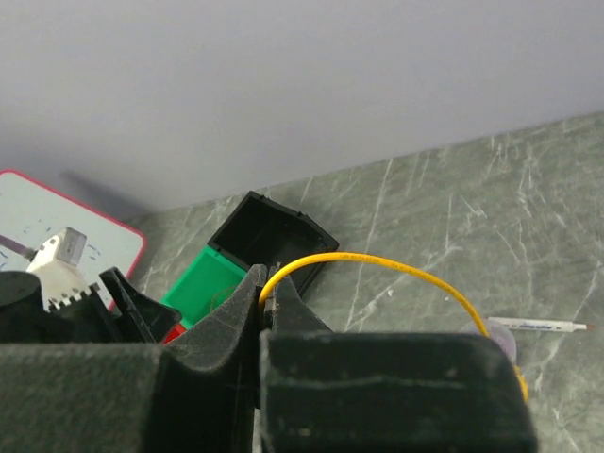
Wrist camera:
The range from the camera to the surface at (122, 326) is 17 in.
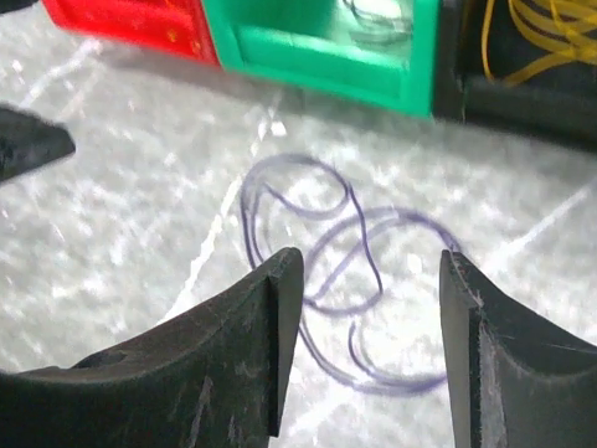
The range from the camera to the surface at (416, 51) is 9 in.
